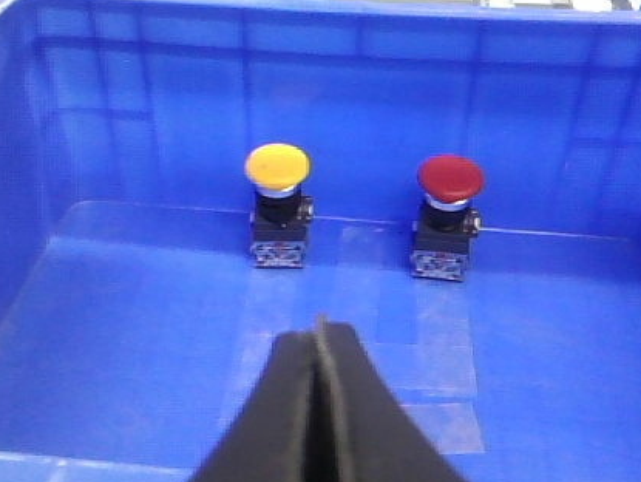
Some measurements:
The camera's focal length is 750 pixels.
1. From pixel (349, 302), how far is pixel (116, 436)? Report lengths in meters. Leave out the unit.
0.145
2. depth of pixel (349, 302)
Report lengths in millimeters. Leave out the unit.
440
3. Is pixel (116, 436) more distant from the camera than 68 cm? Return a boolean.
False
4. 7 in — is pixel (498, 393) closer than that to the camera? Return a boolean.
False
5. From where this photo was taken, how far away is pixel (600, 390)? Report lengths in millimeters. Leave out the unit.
397
